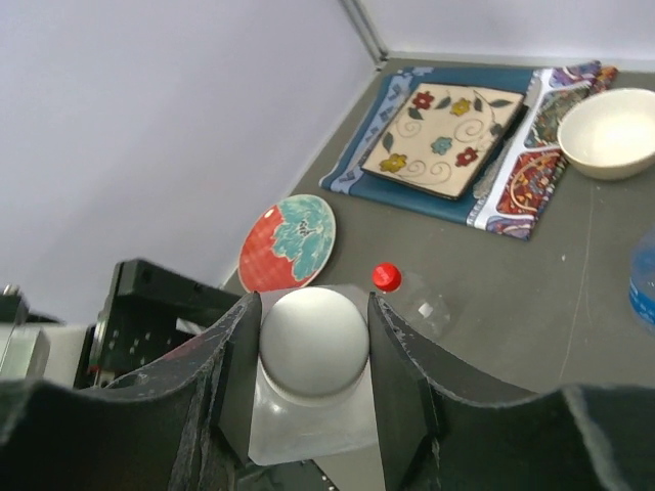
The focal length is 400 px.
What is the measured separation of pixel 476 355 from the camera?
1.631 ft

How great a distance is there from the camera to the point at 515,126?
621 millimetres

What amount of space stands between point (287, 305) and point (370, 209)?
0.575m

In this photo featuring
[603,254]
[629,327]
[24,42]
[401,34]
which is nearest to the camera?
[629,327]

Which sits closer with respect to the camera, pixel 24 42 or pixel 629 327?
pixel 629 327

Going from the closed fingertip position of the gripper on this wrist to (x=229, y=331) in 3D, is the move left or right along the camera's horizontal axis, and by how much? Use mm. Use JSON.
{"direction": "left", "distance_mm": 22}

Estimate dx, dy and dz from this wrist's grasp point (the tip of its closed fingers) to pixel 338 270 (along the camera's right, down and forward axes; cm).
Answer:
(2.2, 1.6, 52.7)

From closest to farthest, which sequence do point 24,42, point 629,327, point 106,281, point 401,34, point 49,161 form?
point 629,327 → point 24,42 → point 49,161 → point 106,281 → point 401,34

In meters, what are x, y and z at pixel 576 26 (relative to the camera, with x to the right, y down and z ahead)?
(0.372, -0.332, 0.591)

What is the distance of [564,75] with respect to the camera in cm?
61.1

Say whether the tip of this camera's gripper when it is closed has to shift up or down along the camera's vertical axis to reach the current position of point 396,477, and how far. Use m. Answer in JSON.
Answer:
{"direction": "down", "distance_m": 0.036}

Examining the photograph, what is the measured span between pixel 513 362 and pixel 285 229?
1.523 feet

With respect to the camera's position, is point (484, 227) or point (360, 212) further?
point (360, 212)

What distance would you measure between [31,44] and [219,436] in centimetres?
68.5

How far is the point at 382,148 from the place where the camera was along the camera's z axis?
0.730 metres

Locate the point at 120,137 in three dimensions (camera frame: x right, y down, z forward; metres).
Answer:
(-0.343, -0.185, 0.660)

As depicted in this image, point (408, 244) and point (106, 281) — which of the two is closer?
point (408, 244)

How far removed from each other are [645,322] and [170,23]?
0.764 meters

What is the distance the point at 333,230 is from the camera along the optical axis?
0.692m

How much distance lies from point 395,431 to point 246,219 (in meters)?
0.804

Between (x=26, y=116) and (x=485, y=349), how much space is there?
27.99 inches

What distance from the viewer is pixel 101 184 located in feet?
2.189

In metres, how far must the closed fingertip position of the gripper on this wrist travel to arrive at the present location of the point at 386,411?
0.049

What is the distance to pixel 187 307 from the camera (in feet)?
0.775

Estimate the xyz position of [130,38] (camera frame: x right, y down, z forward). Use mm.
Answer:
(-307, -328, 618)

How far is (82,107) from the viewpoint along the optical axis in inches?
24.08

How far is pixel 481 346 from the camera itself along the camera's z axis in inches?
19.66
